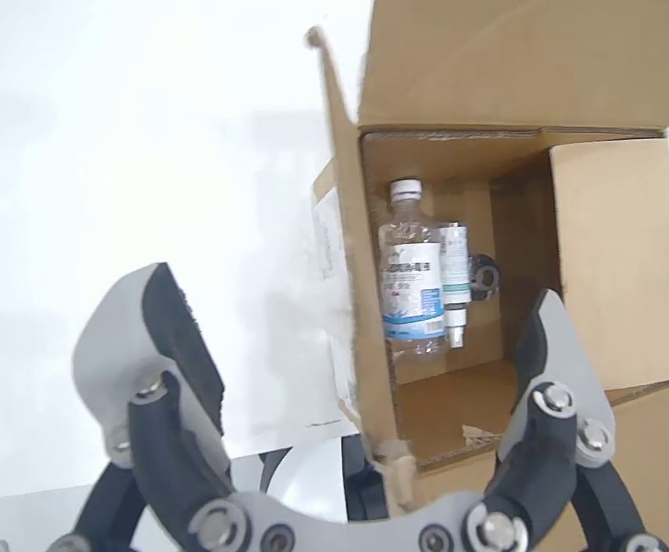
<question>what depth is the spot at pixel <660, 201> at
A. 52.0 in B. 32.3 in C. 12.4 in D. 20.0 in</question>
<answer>C</answer>
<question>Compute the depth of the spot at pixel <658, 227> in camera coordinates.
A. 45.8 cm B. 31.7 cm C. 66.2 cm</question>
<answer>B</answer>
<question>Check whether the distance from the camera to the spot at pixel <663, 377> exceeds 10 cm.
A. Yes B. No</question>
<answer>A</answer>
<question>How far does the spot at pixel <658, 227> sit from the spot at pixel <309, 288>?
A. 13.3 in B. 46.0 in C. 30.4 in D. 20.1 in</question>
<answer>A</answer>
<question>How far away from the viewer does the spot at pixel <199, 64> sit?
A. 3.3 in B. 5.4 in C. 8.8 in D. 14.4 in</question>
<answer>D</answer>
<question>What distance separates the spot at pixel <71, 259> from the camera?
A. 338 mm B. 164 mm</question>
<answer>A</answer>
